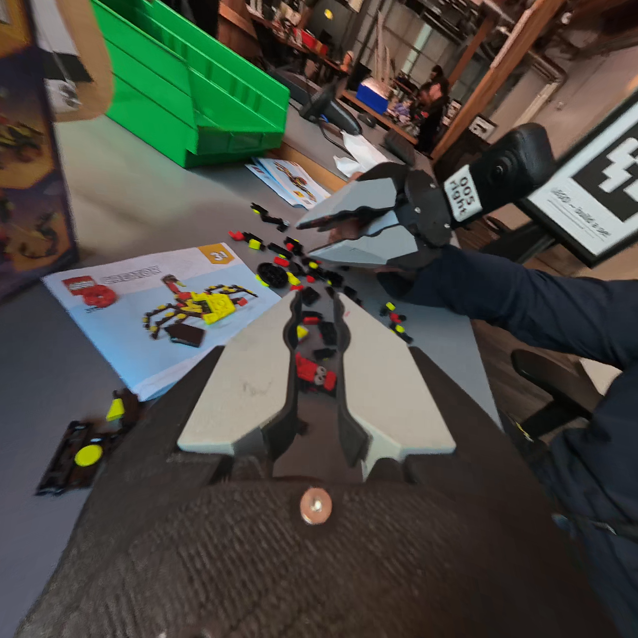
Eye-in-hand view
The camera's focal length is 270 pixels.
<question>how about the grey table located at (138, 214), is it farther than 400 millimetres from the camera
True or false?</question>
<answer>False</answer>
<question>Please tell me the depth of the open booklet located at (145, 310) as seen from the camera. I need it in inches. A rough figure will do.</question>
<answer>7 inches</answer>
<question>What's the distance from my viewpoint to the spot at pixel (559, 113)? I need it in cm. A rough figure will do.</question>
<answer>466 centimetres</answer>
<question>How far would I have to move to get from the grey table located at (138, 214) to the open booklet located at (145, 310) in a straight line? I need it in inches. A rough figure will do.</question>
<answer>5 inches</answer>
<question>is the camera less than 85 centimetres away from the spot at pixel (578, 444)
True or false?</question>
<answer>True</answer>
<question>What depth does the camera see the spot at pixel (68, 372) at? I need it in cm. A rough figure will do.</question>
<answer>14 centimetres</answer>
